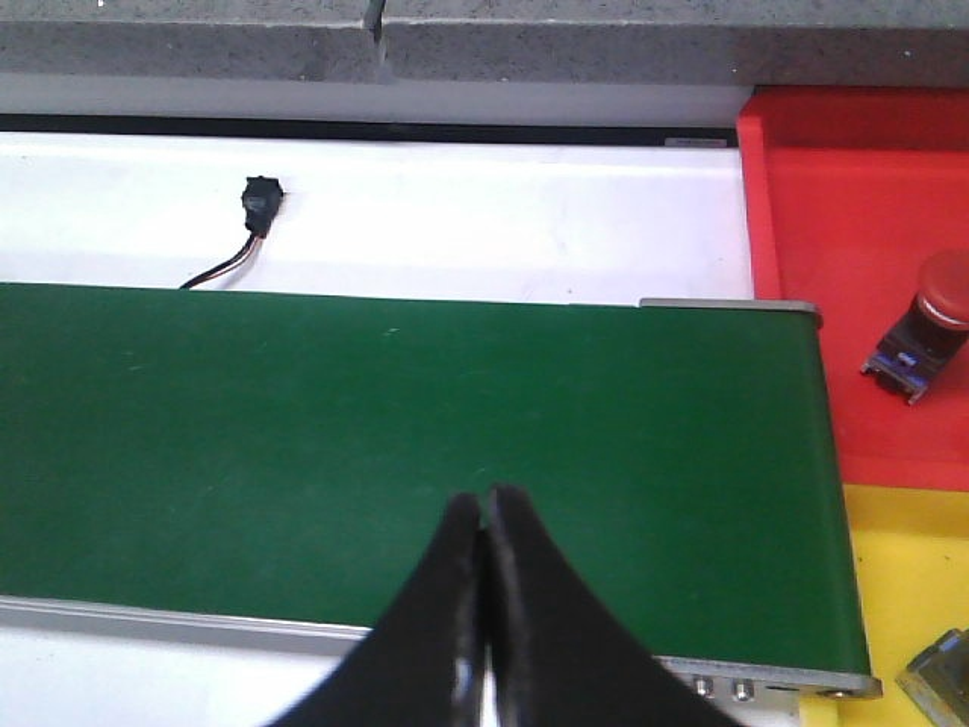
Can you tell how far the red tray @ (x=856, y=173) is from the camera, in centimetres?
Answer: The camera is 44.9 centimetres from the red tray @ (x=856, y=173).
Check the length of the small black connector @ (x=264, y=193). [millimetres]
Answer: Around 37 millimetres long.
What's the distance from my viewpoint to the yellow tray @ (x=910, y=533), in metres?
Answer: It's 0.335 metres away.
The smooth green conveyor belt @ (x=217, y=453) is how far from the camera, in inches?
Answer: It's roughly 12.4 inches from the lens.
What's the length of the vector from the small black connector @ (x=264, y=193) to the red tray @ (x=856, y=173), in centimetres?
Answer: It's about 36.1 centimetres.
